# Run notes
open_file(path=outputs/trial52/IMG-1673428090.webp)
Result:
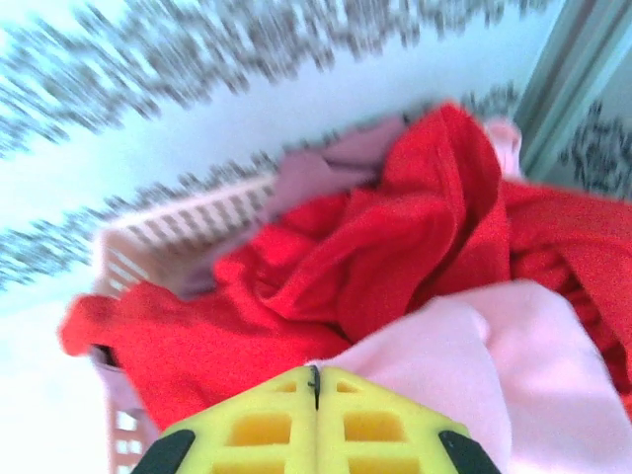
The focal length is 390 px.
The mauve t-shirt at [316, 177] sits 299 millimeters from the camera.
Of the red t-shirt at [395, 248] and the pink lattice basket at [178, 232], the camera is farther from the pink lattice basket.
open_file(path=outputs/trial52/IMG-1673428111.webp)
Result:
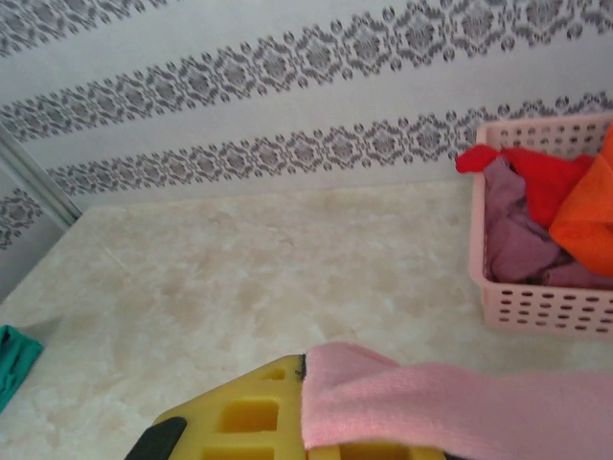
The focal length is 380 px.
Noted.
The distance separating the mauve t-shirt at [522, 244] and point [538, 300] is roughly 57 millimeters.
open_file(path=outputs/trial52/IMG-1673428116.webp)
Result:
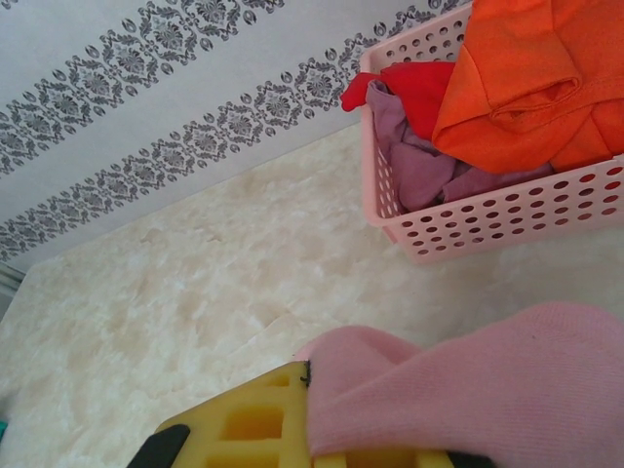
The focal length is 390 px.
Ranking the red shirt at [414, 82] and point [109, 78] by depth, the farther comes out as point [109, 78].
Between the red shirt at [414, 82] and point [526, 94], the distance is 96 millimeters.
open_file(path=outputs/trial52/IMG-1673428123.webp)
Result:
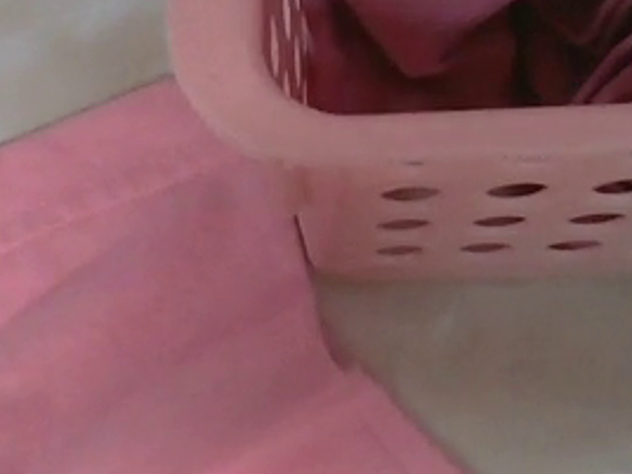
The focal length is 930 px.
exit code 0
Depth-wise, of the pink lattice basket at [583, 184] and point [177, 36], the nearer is point [177, 36].
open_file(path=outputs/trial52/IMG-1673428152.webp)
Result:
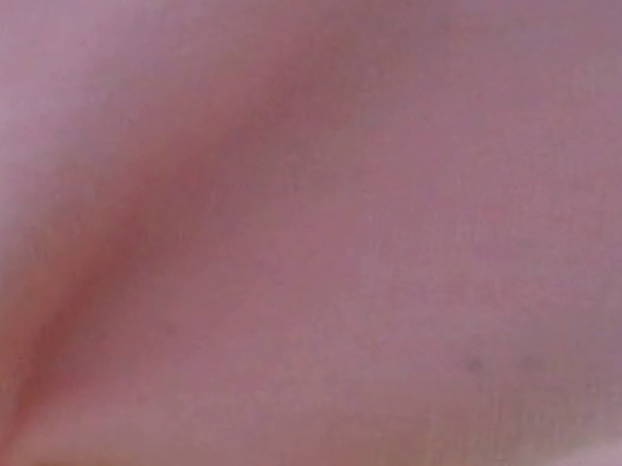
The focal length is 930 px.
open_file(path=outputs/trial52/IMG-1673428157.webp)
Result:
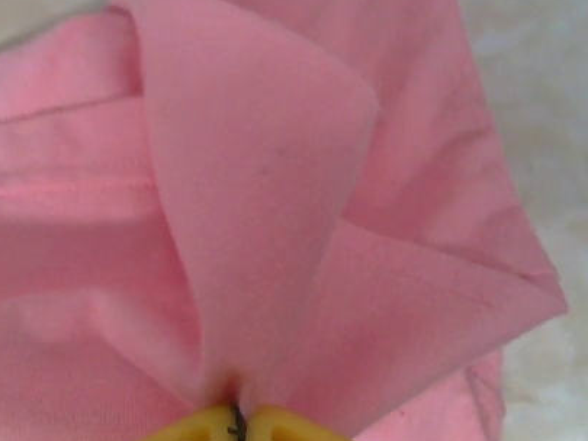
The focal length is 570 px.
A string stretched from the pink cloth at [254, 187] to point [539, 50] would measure 119 millimeters.
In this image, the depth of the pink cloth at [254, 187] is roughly 153 millimeters.
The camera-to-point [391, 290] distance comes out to 165 millimeters.
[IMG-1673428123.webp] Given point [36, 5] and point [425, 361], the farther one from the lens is point [36, 5].
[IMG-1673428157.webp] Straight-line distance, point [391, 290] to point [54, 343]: 96 millimeters.
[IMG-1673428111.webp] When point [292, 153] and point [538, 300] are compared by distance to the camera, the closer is point [538, 300].
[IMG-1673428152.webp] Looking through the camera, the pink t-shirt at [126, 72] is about 78 millimeters away.
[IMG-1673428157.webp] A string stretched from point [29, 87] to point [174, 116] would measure 53 millimeters.
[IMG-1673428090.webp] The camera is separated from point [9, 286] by 349 millimeters.
